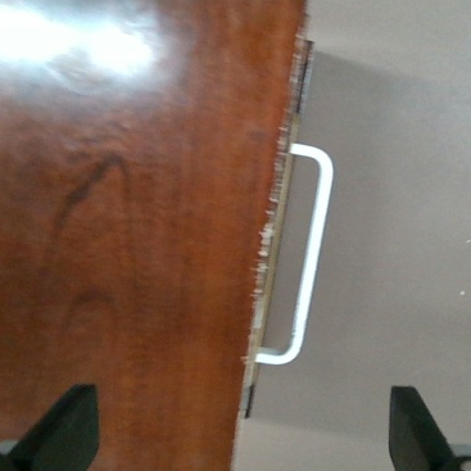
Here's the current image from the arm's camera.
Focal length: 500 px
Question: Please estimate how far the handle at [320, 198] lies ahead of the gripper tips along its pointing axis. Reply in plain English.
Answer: The handle at [320, 198] lies ahead of the gripper tips, along the gripper axis, by 0.210 m.

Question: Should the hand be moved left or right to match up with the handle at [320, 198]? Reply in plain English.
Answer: Measured against the claw, the handle at [320, 198] lies right.

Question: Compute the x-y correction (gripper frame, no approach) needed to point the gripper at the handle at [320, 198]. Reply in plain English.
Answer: To center the handle at [320, 198] on the tool axis, the gripper moves 0.043 m to the right and 0.063 m up.

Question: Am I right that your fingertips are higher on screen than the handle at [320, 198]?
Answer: No.

